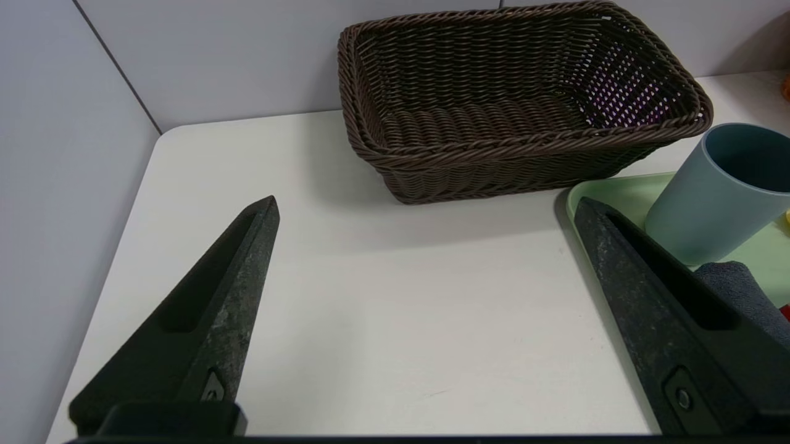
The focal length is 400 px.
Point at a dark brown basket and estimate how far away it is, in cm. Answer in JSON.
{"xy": [508, 100], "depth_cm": 46.3}
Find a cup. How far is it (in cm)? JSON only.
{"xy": [725, 196], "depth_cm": 26.9}
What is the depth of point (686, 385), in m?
0.073
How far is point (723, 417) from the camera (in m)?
0.065
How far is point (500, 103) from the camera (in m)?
0.463
